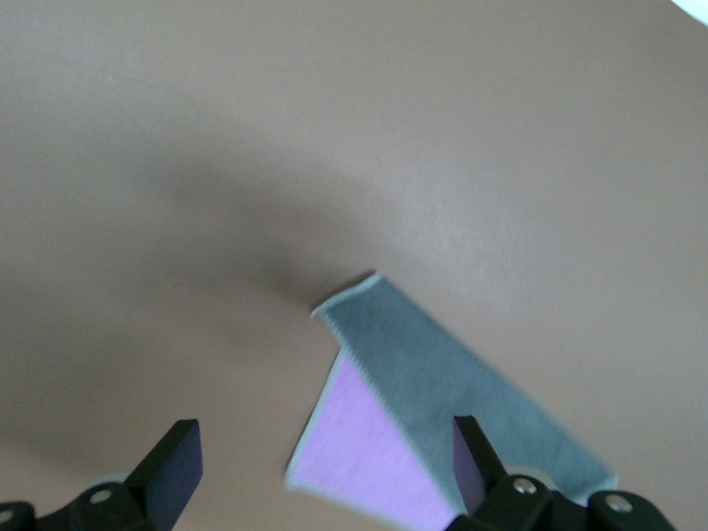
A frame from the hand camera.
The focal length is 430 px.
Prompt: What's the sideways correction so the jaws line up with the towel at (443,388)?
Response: 7.5 cm to the right.

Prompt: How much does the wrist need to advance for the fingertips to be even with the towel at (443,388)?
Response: 14.4 cm.

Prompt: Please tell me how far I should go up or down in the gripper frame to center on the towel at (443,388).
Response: 4.6 cm down.

